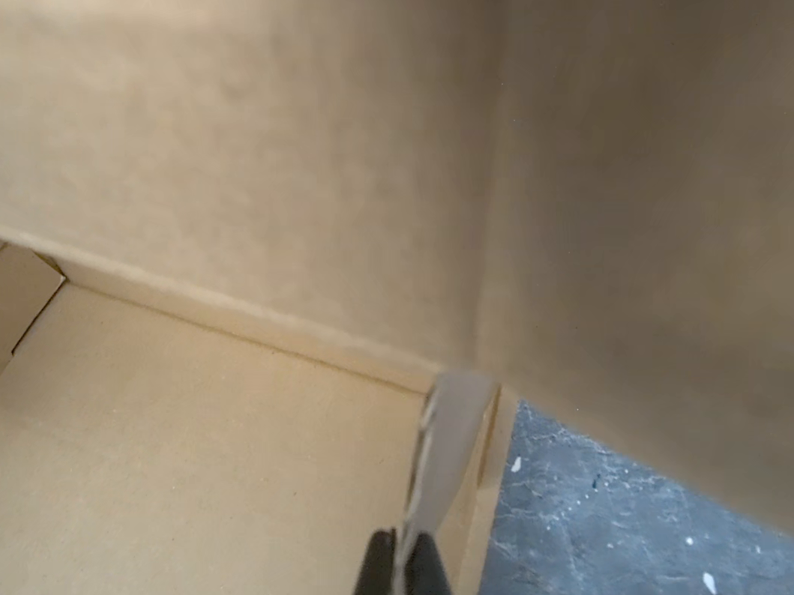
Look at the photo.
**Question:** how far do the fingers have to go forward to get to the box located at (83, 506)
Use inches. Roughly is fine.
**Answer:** 4

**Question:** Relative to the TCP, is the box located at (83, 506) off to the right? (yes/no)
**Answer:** No.

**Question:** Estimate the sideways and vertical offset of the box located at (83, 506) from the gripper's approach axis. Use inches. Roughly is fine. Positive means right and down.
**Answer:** (-6, 4)

